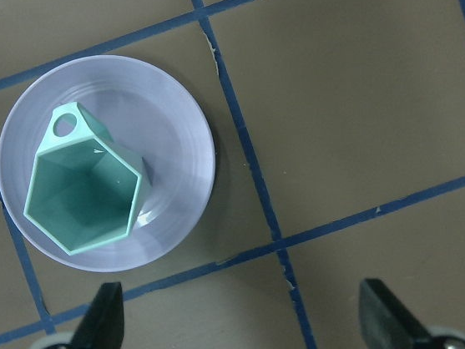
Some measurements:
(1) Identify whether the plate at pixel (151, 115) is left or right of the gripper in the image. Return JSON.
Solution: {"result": "left"}
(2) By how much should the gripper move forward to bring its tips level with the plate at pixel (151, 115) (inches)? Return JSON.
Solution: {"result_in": 8.7}
